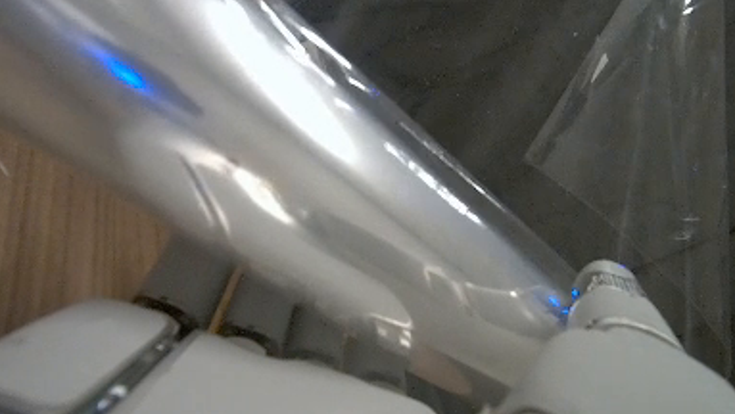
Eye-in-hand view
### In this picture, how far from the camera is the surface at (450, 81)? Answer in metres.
I'd estimate 0.788 metres.

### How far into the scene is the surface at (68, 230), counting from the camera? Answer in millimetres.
Its depth is about 173 millimetres.

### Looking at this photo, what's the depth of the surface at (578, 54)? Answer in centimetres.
72.3 centimetres or so.

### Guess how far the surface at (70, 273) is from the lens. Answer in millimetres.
About 165 millimetres.

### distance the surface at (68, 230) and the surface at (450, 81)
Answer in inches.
About 27.7 inches apart.

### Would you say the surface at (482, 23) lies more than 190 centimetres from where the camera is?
no

